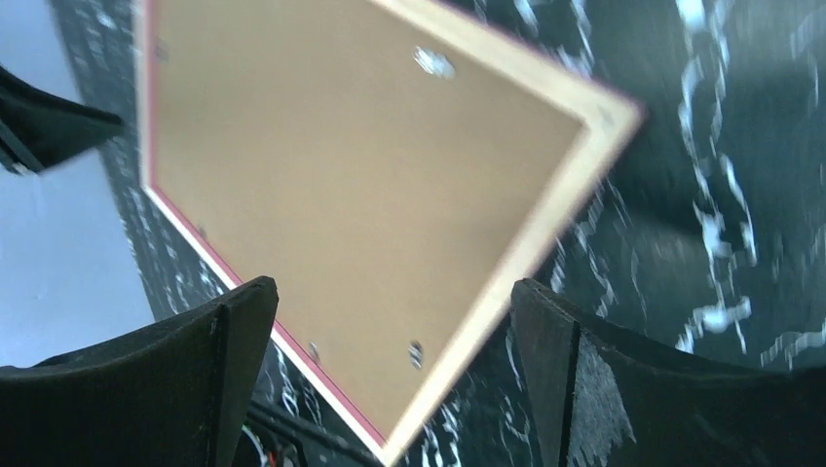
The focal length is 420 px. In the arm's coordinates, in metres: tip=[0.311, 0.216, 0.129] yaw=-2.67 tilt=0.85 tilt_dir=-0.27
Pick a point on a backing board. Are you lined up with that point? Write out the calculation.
Backing board: pixel (371, 170)
Spot straight below the gripper: (527, 218)
Error right in the image ≈ -0.117 m
Error up in the image ≈ 0.013 m
Image right, in the arm's axes = (cos(yaw), sin(yaw)) = (cos(-2.67), sin(-2.67)) = (-0.891, -0.454)
Image up, in the arm's axes = (-sin(yaw), cos(yaw)) = (0.454, -0.891)
Move = error right × image right + error up × image up = -0.117 × (-0.891, -0.454) + 0.013 × (0.454, -0.891) = (0.110, 0.042) m
New position = tip + move = (0.311, 0.216) + (0.110, 0.042) = (0.421, 0.258) m
Distance to move = √(0.110² + 0.042²) = 0.118 m
Lined up (within 0.02 m)? 0.118 ≥ 0.02, so no
